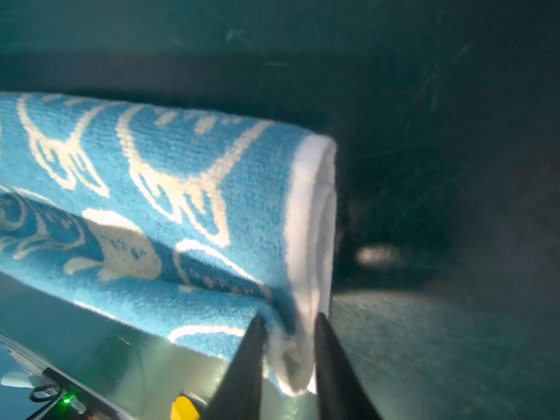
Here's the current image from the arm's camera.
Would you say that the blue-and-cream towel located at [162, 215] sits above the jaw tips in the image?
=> Yes.
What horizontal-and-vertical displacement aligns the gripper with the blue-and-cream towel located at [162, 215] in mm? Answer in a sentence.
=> Slide 43mm to the left and 44mm up.
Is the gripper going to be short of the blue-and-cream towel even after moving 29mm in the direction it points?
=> No
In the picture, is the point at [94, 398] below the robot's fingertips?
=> Yes.
